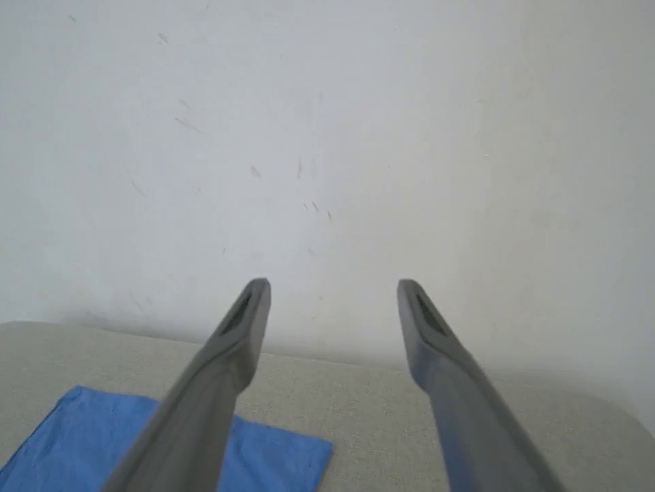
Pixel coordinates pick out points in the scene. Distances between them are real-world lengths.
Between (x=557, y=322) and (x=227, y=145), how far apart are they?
1.644 ft

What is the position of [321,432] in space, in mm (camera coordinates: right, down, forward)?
(-7, 213, 382)

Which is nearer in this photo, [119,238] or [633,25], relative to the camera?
[633,25]

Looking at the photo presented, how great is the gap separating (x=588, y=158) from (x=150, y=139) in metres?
0.52

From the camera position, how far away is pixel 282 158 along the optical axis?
16.52 inches

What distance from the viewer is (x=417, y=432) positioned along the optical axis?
0.38 m

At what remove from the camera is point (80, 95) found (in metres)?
0.45

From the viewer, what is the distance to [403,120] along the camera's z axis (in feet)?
1.19

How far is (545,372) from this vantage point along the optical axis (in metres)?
0.51

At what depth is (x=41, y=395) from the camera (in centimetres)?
45.8

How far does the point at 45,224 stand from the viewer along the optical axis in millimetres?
606

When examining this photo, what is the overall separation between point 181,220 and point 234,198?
0.11 meters

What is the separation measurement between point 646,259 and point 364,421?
1.251ft

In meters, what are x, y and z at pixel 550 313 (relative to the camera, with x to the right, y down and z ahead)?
(0.303, 0.091, 0.446)

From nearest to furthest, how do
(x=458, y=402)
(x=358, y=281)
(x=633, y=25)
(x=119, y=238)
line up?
1. (x=458, y=402)
2. (x=633, y=25)
3. (x=358, y=281)
4. (x=119, y=238)

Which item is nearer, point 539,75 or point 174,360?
point 539,75

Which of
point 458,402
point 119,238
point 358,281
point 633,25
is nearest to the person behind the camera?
point 458,402

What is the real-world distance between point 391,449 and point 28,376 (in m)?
0.53

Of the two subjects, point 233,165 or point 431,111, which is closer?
point 431,111

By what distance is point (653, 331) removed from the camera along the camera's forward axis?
421mm

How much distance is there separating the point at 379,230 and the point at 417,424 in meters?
0.24

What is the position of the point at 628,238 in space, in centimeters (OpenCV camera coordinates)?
(34.2, -0.8, 36.6)

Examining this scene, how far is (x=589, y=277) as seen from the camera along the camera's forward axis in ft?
1.32
